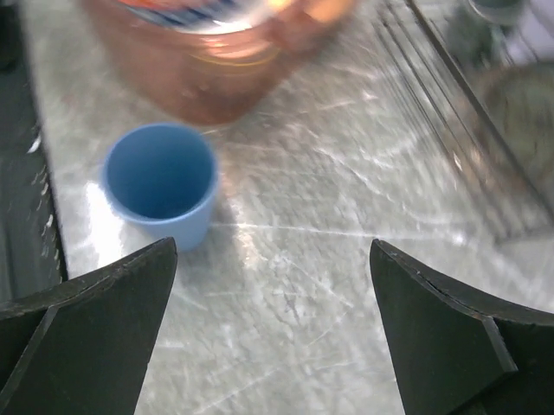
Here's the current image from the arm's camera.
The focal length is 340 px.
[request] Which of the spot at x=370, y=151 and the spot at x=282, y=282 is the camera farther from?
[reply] the spot at x=370, y=151
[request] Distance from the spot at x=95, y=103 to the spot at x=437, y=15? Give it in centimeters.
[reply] approx. 56.0cm
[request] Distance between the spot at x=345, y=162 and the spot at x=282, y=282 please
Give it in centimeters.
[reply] approx. 17.7cm
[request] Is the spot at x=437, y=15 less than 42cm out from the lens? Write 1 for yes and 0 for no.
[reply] 0
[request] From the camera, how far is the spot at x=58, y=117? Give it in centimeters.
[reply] approx. 40.4cm
